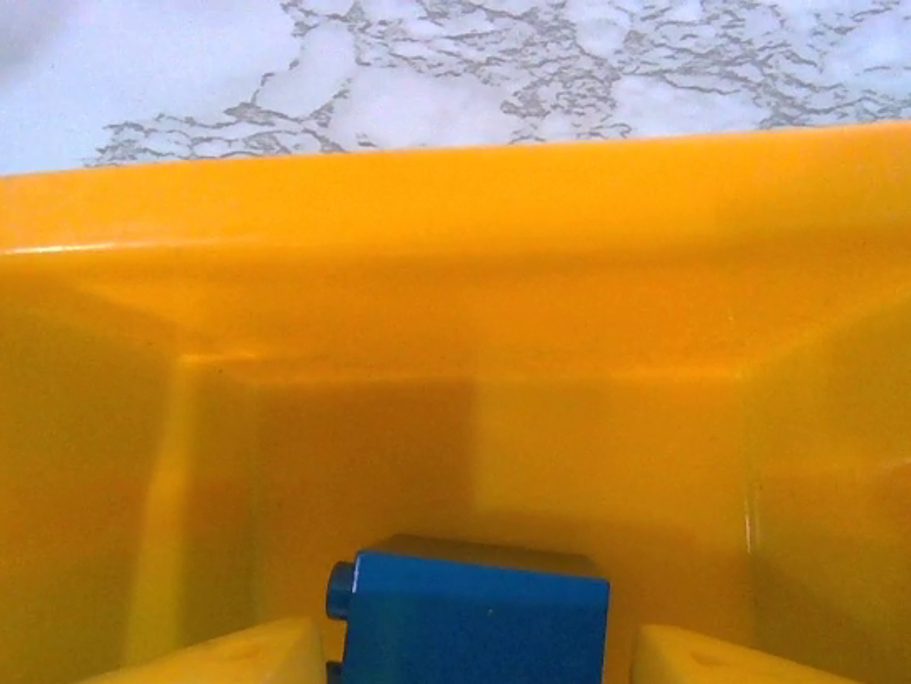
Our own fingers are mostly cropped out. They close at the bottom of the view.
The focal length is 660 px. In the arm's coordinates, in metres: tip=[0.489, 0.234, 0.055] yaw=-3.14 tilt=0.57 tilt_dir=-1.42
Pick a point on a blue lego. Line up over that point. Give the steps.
Blue lego: at (471, 679)
Where the gripper would land: (477, 657)
Gap right in the image ≈ -0.001 m
Gap up in the image ≈ -0.002 m
Image right, in the arm's axes = (cos(yaw), sin(yaw)) = (cos(-3.14), sin(-3.14)) = (-1.000, -0.002)
Image up, in the arm's axes = (-sin(yaw), cos(yaw)) = (0.002, -1.000)
Move = gap right × image right + gap up × image up = -0.001 × (-1.000, -0.002) + (-0.002) × (0.002, -1.000) = (0.001, 0.002) m
Goal = tip + move = (0.489, 0.234) + (0.001, 0.002) = (0.490, 0.236) m
Distance to move = √(0.001² + 0.002²) = 0.002 m
Lined up before moving (within 0.02 m)? 0.002 < 0.02, so yes
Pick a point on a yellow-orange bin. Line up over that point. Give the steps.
Yellow-orange bin: at (474, 250)
Where the gripper would land: (477, 657)
Gap right in the image ≈ 0.003 m
Gap up in the image ≈ 0.045 m
Image right, in the arm's axes = (cos(yaw), sin(yaw)) = (cos(-3.14), sin(-3.14)) = (-1.000, -0.002)
Image up, in the arm's axes = (-sin(yaw), cos(yaw)) = (0.002, -1.000)
Move = gap right × image right + gap up × image up = 0.003 × (-1.000, -0.002) + 0.045 × (0.002, -1.000) = (-0.003, -0.045) m
Goal = tip + move = (0.489, 0.234) + (-0.003, -0.045) = (0.486, 0.189) m
Distance to move = √((-0.003)² + (-0.045)²) = 0.045 m
Lined up before moving (within 0.02 m)? 0.045 ≥ 0.02, so no
